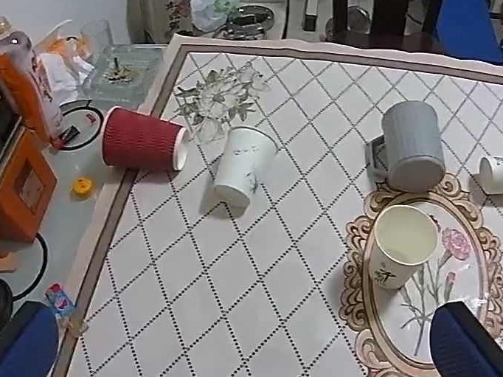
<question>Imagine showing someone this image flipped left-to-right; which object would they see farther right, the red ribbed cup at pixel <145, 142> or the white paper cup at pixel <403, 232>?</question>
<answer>the red ribbed cup</answer>
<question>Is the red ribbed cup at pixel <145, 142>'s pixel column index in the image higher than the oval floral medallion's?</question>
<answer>no</answer>
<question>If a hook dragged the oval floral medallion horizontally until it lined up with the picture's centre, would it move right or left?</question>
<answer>left</answer>
